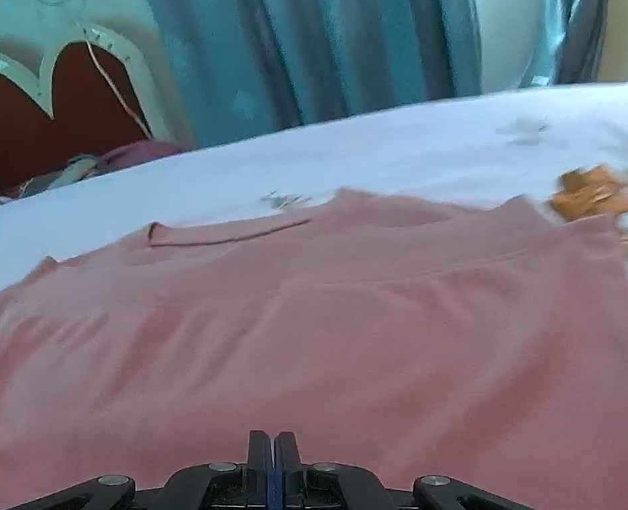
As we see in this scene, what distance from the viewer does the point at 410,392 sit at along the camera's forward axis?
0.703 ft

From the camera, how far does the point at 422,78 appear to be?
118.7 cm

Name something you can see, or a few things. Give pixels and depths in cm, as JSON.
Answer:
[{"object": "white floral sheet", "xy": [405, 143], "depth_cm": 43.9}, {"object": "pink garment", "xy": [271, 343], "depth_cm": 26.1}]

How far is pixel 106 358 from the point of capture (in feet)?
0.93

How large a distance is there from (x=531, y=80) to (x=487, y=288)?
1.11 meters

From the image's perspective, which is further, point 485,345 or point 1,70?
point 1,70

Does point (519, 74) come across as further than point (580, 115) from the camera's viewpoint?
Yes

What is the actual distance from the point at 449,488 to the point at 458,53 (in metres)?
1.22

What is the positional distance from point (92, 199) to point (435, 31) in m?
0.94

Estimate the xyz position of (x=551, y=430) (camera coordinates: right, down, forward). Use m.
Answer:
(0.100, 0.069, 0.180)

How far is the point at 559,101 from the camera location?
1.460 ft

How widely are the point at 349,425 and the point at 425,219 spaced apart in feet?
0.55

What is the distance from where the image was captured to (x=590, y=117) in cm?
40.8

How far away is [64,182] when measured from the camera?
136.9cm

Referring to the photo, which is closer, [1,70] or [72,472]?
[72,472]

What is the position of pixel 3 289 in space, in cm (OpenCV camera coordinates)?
(-29.4, 2.4, 40.5)

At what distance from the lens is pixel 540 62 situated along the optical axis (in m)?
1.12

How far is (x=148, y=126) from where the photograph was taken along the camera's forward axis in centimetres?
144.7
